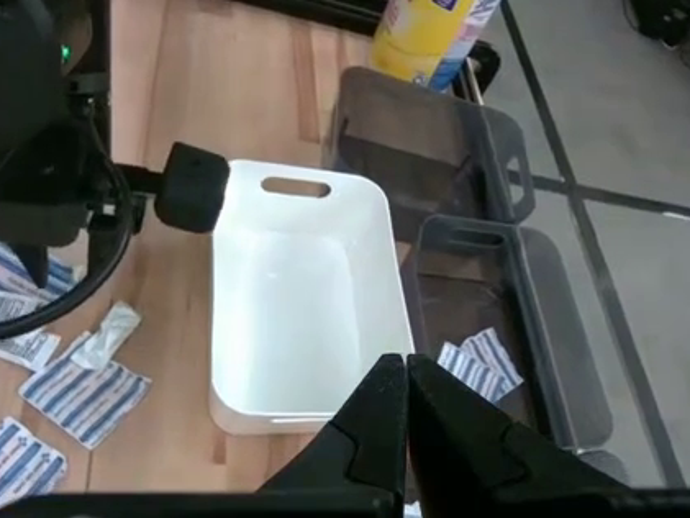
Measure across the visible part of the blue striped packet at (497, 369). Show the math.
Actual size ≈ 5.9 cm
Edge pixels: (475, 335), (511, 390)
Size in the image = √((511 - 475)² + (390 - 335)²) = 66 px
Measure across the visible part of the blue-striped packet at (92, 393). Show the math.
Actual size ≈ 6.1 cm
Edge pixels: (53, 362), (122, 417)
Size in the image = √((122 - 53)² + (417 - 362)²) = 88 px
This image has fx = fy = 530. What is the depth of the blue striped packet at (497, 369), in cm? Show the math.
Distance = focal length × actual size / size in the image = 530 × 5.9 / 66 = 47.4 cm
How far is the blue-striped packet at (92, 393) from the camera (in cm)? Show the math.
Distance = focal length × actual size / size in the image = 530 × 6.1 / 88 = 36.7 cm
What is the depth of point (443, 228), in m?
0.46
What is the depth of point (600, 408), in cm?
41.3
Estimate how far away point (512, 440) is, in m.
0.07
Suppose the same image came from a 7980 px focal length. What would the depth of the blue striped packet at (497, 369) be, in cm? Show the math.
Distance = focal length × actual size / size in the image = 7980 × 5.9 / 66 = 713.4 cm
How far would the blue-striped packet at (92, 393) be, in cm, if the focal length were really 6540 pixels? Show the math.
Distance = focal length × actual size / size in the image = 6540 × 6.1 / 88 = 453.3 cm
